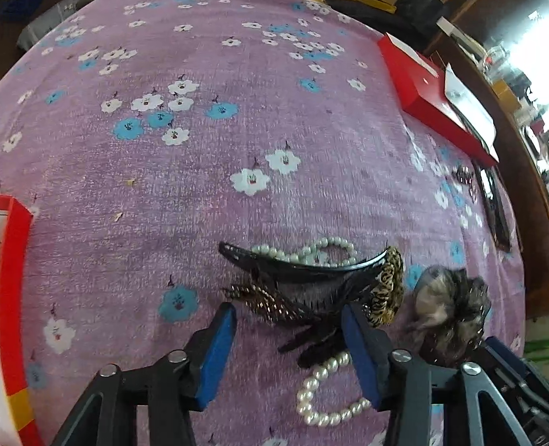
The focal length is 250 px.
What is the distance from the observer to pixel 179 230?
0.15 m

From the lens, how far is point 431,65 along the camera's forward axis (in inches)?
13.89

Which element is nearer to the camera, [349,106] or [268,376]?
[268,376]

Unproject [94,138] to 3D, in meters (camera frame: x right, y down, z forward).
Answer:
(-0.143, -0.070, 0.149)

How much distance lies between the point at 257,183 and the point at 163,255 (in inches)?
3.17

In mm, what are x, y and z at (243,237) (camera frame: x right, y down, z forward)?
(-20, 9, 156)

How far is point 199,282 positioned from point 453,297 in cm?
18.7

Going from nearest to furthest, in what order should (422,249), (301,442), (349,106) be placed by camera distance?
(301,442) → (422,249) → (349,106)

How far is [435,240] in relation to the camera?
211mm

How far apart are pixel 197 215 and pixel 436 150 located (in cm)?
31.0

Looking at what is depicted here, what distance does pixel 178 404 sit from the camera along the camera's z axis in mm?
53

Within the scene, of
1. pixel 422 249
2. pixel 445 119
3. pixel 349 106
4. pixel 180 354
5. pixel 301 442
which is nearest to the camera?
pixel 180 354

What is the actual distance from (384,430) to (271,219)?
0.19 meters

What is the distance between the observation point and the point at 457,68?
1.936ft

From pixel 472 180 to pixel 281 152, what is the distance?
31.0 cm

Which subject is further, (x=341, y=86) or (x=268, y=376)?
(x=341, y=86)

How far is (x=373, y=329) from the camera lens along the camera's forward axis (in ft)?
0.29

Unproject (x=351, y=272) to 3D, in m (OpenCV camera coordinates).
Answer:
(0.043, 0.028, 0.132)

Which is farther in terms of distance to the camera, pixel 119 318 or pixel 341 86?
pixel 341 86

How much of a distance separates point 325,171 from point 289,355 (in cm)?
14.1

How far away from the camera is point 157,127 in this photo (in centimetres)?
16.7

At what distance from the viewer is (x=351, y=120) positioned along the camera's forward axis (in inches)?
9.18

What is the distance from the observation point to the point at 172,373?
0.07 metres
